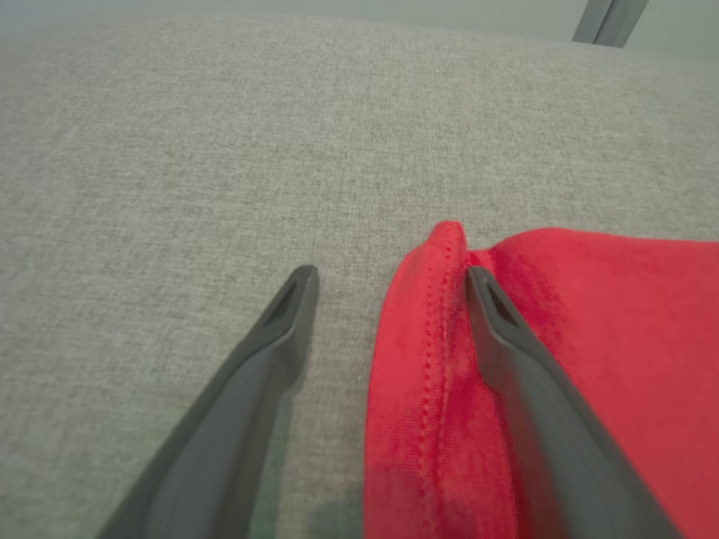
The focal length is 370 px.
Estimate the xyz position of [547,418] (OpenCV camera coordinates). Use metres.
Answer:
(0.033, 0.027, 0.063)

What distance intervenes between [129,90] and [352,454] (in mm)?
179

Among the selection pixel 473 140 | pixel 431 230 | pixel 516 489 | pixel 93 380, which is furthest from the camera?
pixel 473 140

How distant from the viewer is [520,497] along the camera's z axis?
6.9 centimetres

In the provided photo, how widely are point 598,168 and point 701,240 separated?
4.3 centimetres

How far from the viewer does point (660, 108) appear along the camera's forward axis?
157 millimetres

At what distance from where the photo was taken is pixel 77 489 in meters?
0.08

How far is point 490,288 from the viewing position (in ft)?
0.30

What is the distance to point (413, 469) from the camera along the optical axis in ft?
0.24

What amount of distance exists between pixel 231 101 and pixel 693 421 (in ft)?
0.62

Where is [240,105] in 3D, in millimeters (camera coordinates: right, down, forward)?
(-50, -70, 154)

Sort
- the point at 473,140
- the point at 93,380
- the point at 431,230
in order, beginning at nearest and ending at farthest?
the point at 93,380 < the point at 431,230 < the point at 473,140

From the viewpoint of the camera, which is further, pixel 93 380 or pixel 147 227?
pixel 147 227

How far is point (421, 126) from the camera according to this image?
14.6 centimetres

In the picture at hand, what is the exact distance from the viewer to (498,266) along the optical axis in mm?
106

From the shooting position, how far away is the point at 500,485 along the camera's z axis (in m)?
0.07

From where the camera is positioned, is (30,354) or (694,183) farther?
(694,183)

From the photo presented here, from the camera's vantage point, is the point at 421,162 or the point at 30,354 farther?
the point at 421,162

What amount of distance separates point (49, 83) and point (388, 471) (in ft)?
0.74

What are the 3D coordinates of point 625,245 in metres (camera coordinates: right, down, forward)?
(0.083, -0.008, 0.106)

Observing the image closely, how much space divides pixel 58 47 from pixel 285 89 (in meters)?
0.14

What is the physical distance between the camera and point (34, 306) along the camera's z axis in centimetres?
10.4

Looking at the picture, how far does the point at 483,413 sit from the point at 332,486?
37 mm
